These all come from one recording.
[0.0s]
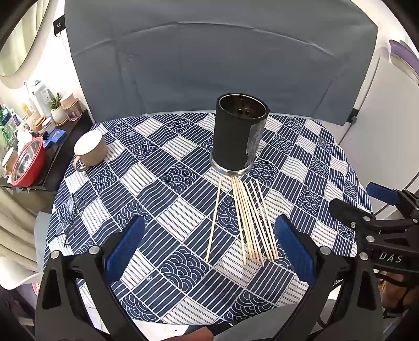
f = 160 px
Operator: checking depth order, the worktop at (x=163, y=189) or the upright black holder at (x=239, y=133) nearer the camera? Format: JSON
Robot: {"result": "upright black holder"}
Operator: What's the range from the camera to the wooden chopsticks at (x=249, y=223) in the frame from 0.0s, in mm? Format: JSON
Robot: {"result_mm": 312}
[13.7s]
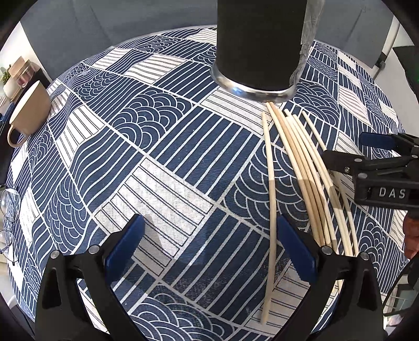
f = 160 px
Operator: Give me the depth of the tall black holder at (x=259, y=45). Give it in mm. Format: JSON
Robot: {"result_mm": 104}
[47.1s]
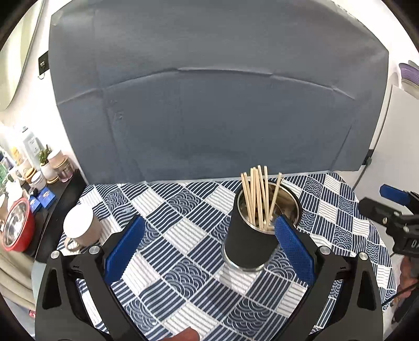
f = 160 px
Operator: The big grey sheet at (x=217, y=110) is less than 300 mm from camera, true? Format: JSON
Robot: {"result": false}
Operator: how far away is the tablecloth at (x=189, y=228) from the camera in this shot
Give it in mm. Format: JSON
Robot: {"result_mm": 364}
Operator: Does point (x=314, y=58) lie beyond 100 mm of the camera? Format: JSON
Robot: {"result": true}
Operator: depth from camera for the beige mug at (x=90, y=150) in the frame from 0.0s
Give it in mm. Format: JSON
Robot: {"result_mm": 332}
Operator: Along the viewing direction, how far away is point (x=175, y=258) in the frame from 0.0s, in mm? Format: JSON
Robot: {"result_mm": 263}
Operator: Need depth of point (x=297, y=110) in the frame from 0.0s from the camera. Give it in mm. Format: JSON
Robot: {"result_mm": 562}
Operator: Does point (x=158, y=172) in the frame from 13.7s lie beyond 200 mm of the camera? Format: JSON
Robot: {"result": false}
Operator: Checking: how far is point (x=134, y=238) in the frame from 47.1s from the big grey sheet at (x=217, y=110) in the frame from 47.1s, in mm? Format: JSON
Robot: {"result_mm": 327}
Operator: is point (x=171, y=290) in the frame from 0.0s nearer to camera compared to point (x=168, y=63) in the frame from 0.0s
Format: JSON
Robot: {"result": true}
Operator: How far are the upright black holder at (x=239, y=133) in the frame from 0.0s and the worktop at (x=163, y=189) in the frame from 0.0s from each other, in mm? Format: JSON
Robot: {"result_mm": 207}
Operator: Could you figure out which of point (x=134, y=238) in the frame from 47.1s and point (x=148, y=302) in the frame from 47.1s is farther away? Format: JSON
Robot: {"result": "point (x=148, y=302) in the frame from 47.1s"}
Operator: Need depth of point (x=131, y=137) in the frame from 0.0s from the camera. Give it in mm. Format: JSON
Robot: {"result_mm": 457}
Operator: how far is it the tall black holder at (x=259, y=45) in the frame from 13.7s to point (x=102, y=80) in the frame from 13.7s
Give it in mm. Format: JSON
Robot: {"result_mm": 240}
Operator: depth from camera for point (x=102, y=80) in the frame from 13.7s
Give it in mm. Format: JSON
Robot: {"result_mm": 192}
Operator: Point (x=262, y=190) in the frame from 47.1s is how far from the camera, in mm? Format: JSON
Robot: {"result_mm": 255}
